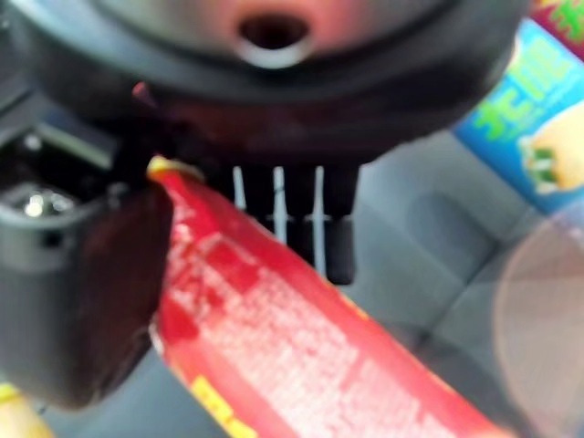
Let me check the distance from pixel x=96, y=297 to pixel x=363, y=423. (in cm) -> About 6.8 cm apart.
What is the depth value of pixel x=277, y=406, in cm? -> Pixel x=277, y=406 sits about 6.9 cm away.
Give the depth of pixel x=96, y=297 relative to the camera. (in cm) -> Maybe 5.9 cm.
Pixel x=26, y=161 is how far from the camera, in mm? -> 50 mm.
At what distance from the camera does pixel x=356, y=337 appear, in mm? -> The depth is 75 mm.
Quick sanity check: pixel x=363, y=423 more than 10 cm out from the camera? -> No
